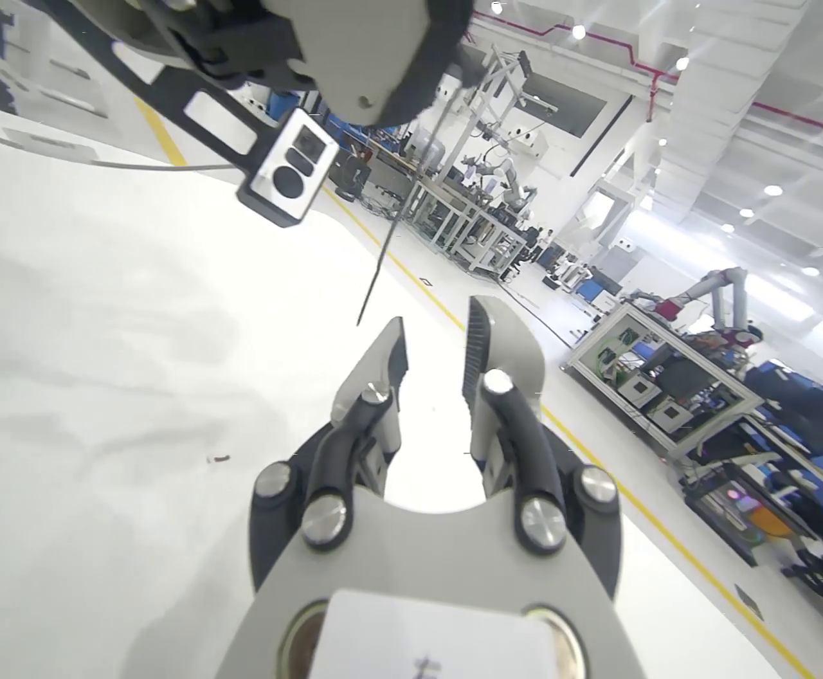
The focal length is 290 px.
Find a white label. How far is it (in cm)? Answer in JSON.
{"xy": [373, 635], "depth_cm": 4.5}
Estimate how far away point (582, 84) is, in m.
5.33
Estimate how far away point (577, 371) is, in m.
3.21
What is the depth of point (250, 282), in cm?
34.0
